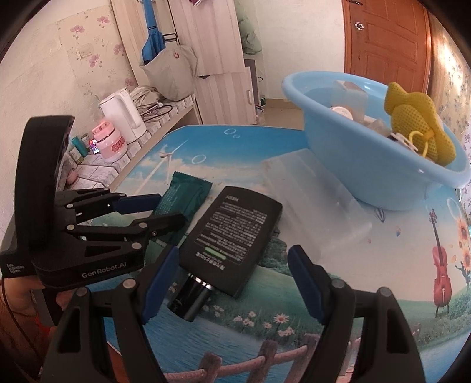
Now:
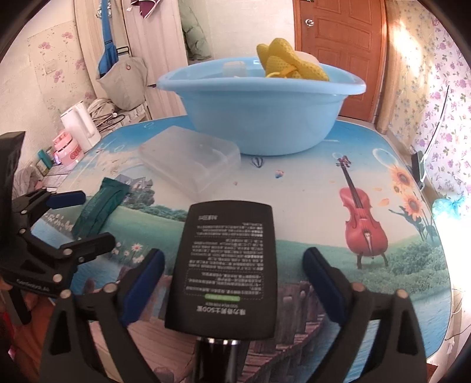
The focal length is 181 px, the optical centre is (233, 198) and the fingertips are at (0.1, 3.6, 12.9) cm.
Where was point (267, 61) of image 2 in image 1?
[398, 107]
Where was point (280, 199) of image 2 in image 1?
[398, 259]
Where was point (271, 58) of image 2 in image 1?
[408, 107]
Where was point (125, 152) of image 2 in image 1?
[211, 167]
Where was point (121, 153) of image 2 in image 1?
[204, 167]
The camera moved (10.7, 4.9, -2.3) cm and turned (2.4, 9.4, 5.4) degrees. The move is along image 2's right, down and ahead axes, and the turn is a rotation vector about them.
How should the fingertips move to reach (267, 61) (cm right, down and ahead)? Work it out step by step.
Same point in image 1: (398, 107)
Lens distortion: too large to triangulate
Depth by eye ≈ 15.8 cm
Right of the camera ≈ 3.8 cm
Down from the camera ≈ -15.4 cm
From the fingertips = (right, down, depth) - fingertips = (3.8, -15.4, 15.8) - (0.1, 3.6, 12.9) = (3.7, -19.0, 2.9) cm
Would the fingertips close on that exact spot? no
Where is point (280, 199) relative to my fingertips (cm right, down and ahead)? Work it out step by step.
Same point in image 1: (398, 259)
Lens distortion: too large to triangulate
Depth by eye ≈ 15.5 cm
Right of the camera ≈ 4.2 cm
Down from the camera ≈ 0.1 cm
From the fingertips = (right, down, depth) - fingertips = (4.2, 0.1, 15.5) - (0.1, 3.6, 12.9) = (4.1, -3.5, 2.6) cm
Would the fingertips close on that exact spot? no
